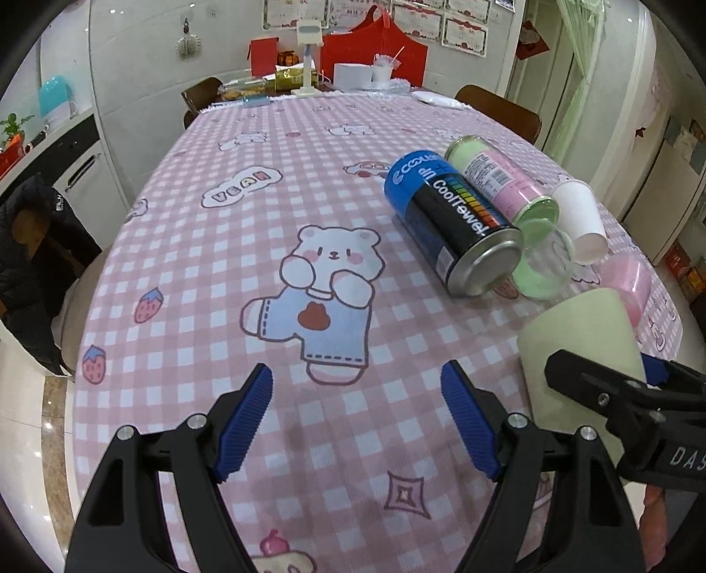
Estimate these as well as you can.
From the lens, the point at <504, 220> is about 15 cm away.
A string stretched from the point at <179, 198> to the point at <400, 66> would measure 103 cm.
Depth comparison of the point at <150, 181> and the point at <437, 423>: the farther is the point at <150, 181>.
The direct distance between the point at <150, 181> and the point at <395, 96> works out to 67 cm.
